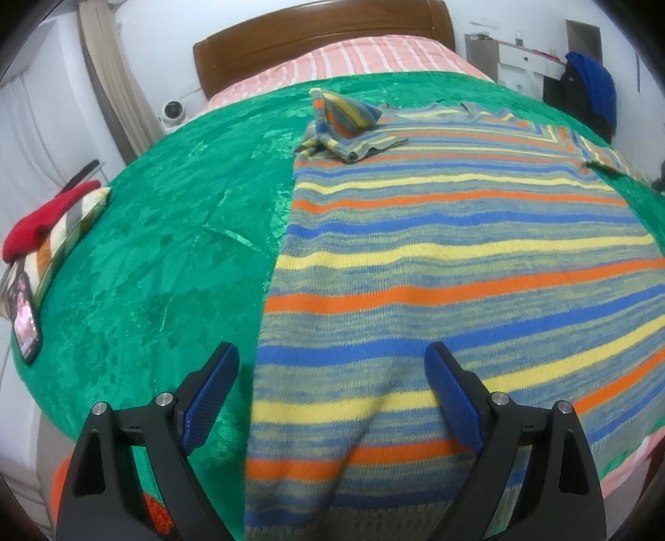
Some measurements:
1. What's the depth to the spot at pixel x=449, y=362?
8.4 centimeters
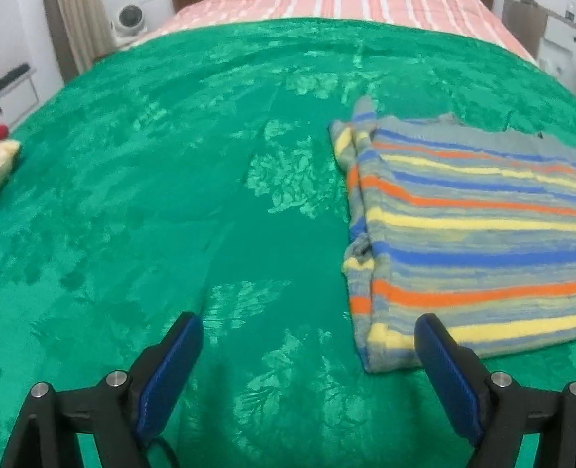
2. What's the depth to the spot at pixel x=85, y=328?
14.6 centimeters
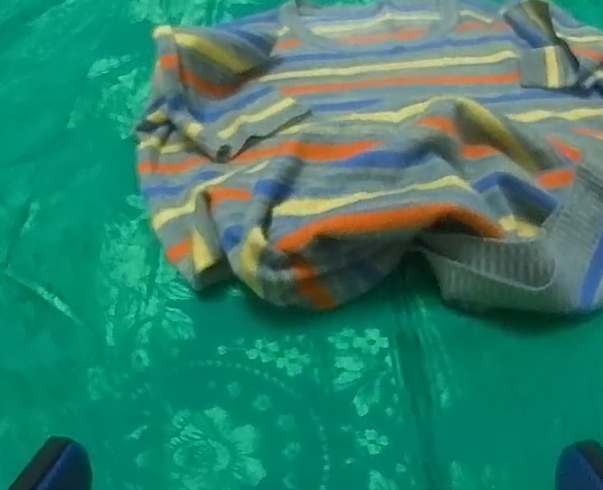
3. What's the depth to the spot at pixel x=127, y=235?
30.1 centimeters
